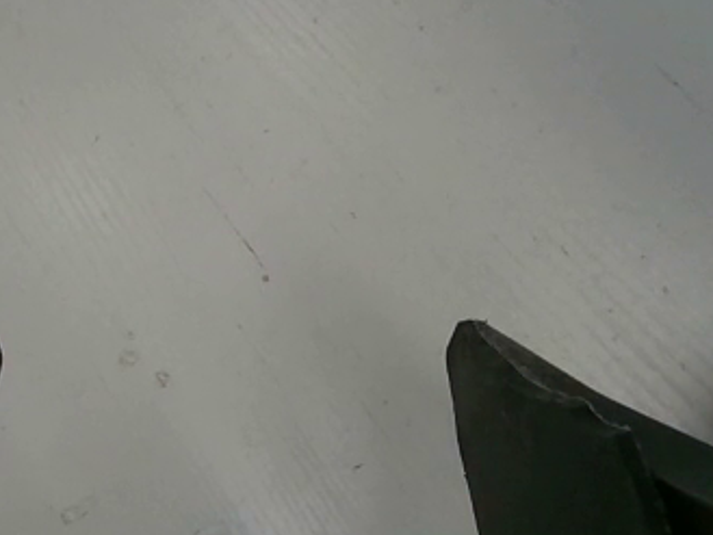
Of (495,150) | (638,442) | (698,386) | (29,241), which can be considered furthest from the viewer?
(29,241)

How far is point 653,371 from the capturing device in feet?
0.803

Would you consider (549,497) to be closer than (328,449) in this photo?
Yes

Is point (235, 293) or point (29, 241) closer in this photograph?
point (235, 293)

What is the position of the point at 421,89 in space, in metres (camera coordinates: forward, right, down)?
(0.283, 0.021, -0.059)

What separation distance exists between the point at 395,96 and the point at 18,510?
190mm

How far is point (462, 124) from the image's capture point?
0.276 metres

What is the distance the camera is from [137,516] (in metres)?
0.270

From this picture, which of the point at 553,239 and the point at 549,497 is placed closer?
the point at 549,497

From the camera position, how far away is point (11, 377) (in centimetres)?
29.3

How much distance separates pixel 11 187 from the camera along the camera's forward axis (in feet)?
1.030

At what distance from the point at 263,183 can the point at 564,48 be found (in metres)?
0.106

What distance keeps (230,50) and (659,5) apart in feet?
0.469

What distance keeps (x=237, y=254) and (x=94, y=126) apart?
81 mm

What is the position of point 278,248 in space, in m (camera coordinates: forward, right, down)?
(0.281, -0.026, -0.007)

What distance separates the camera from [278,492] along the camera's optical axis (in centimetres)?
26.1

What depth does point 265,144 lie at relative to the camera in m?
0.292

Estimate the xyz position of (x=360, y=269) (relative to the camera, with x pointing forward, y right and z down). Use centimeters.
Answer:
(27.2, 0.1, 0.1)

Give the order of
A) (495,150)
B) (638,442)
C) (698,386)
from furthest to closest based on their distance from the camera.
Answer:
(495,150) → (698,386) → (638,442)

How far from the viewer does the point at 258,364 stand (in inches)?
10.73

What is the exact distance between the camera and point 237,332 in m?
0.277

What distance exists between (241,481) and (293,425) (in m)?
0.024

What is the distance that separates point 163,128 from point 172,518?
0.446ft
